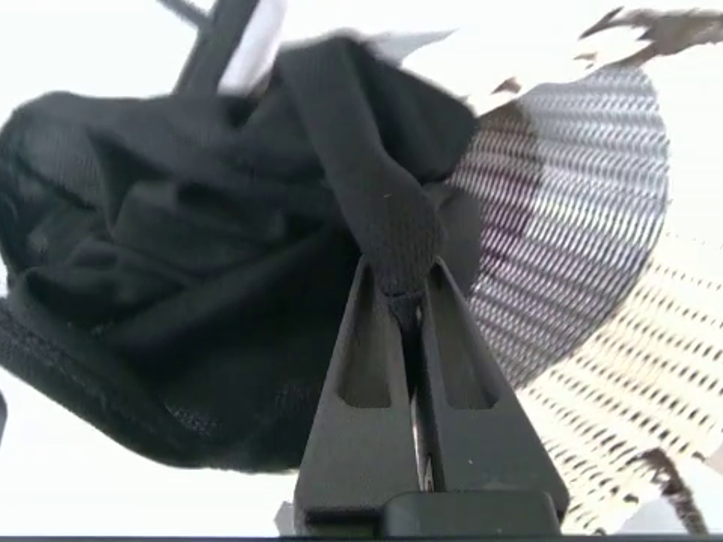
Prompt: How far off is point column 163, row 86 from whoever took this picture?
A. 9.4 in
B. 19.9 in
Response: B

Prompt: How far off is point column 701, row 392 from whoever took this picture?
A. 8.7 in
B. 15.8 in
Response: B

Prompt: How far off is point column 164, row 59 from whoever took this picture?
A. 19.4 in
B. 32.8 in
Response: A

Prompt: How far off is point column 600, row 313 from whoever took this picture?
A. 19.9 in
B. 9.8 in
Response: A

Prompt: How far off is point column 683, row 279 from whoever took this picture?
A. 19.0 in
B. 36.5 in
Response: A

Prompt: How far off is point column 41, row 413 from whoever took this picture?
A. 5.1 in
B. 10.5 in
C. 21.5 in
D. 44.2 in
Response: C

